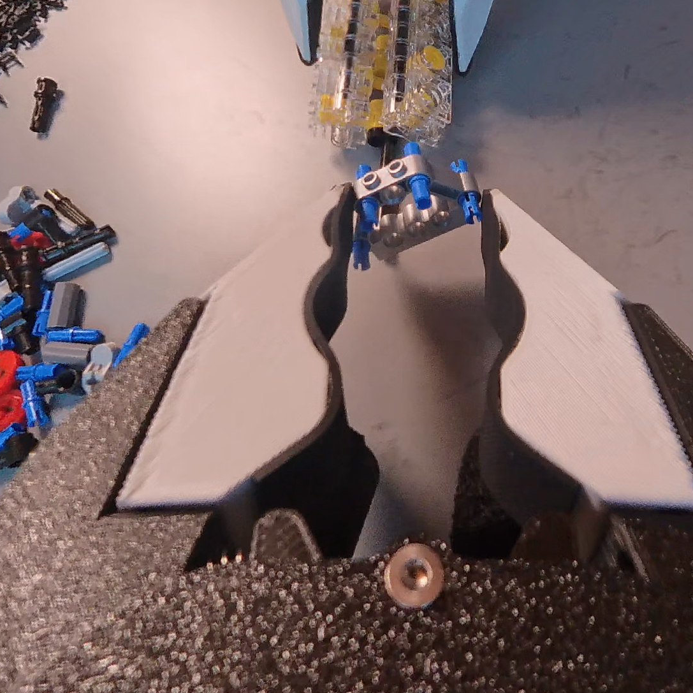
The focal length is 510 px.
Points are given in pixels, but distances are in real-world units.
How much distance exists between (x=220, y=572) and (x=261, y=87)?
0.20 metres

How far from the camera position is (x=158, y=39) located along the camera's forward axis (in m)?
0.23

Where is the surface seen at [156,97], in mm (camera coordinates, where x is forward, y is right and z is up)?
(216, -79, 107)

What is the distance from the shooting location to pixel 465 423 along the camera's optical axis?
0.514 feet

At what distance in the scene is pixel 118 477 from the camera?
0.07 meters

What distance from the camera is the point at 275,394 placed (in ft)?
0.27

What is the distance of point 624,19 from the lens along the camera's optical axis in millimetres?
171

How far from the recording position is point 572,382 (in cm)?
7.7

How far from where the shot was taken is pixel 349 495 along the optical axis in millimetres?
161

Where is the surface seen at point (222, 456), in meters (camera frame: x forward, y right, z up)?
(0.075, -0.015, -0.013)

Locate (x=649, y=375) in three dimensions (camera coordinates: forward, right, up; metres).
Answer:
(0.076, 0.047, -0.005)

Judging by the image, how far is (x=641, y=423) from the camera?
7.0cm

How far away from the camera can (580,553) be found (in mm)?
68
